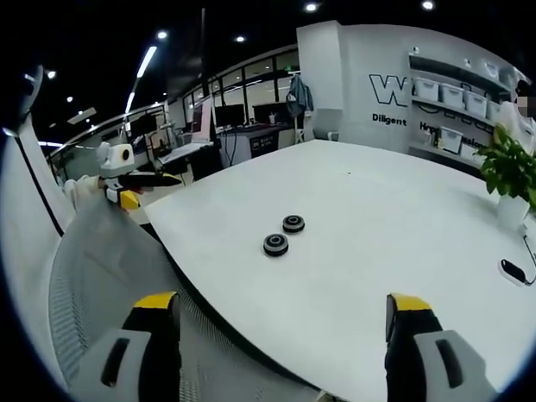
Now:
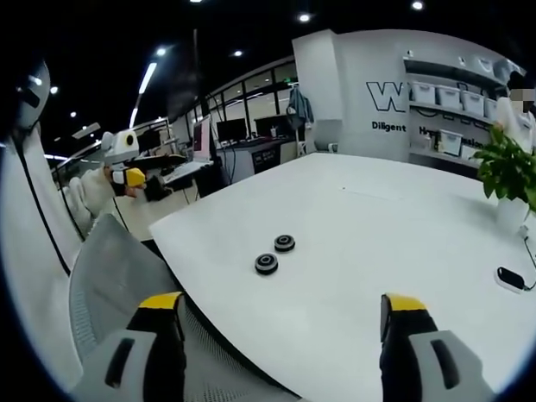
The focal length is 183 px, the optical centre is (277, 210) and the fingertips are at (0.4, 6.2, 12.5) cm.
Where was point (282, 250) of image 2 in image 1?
[291, 231]
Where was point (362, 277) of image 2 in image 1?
[372, 262]
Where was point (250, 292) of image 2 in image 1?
[259, 276]
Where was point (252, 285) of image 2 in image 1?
[259, 268]
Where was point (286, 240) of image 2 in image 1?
[296, 220]
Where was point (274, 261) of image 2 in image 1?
[284, 242]
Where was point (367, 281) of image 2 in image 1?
[375, 268]
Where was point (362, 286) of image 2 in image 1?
[370, 273]
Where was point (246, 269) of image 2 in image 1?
[253, 250]
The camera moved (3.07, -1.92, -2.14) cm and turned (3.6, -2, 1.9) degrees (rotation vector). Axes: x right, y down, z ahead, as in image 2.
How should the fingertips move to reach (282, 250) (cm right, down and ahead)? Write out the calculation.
Same point in image 1: (291, 231)
Lens distortion: small
Corrected for the turn = (291, 231) rotated by (-3.6, 2, -1.9) degrees = (298, 242)
Shift in x = 298 - 282 = 16 px
Pixels from centre = 298 - 277 = 21 px
Depth = (focal length * move right - pixels from centre * move ahead) / shift = (183 * 3.07 - 21 * (-2.14)) / 16 = (561.81 - (-44.94)) / 16 = 606.75 / 16 = 37.9 cm
Right of the camera = (x - centre x) * depth / focal length = (282 - 277) * 37.9 / 183 = 1.0 cm
Down from the camera = (y - centre y) * depth / focal length = (250 - 210) * 37.9 / 183 = 8.3 cm
Offset = (right, down, depth) - fingertips = (1.0, 8.3, 37.9) - (0.4, 6.2, 12.5) = (0.6, 2.1, 25.4) cm
If I closed now, would that point be between the fingertips? no
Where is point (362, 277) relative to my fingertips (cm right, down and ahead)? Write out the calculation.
Same point in image 1: (372, 262)
Lens distortion: too large to triangulate
Depth: about 27.9 cm
Right of the camera: about 14.6 cm
Down from the camera: about 11.5 cm
Offset = (right, down, depth) - fingertips = (14.6, 11.5, 27.9) - (0.4, 6.2, 12.5) = (14.2, 5.3, 15.4) cm
If I closed now, would that point be between the fingertips? no
